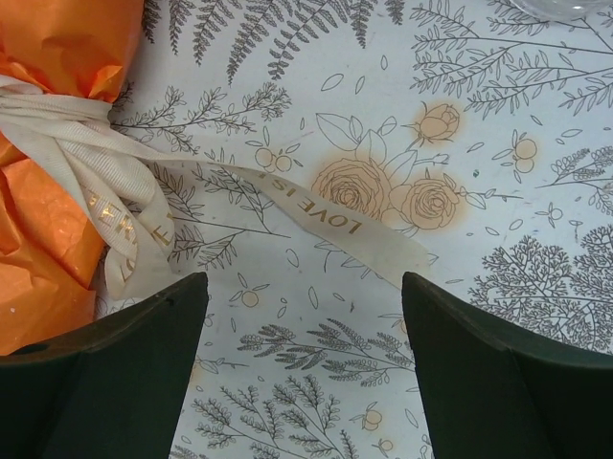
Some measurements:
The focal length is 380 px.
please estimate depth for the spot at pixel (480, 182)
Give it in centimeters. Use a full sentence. The estimated depth of the spot at pixel (480, 182) from the camera is 18.7 centimeters.
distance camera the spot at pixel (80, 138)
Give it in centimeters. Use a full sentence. Measured from the camera, the spot at pixel (80, 138) is 15.1 centimeters away.
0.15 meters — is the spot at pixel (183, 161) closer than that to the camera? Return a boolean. False
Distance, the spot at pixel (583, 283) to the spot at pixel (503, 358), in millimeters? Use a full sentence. A string stretched from the spot at pixel (583, 283) to the spot at pixel (503, 358) would measure 161 millimeters.
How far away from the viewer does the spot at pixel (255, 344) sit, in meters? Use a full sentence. The distance from the camera to the spot at pixel (255, 344) is 0.212 meters.
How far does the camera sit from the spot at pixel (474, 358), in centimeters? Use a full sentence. Seen from the camera, the spot at pixel (474, 358) lies at a depth of 8.4 centimeters.
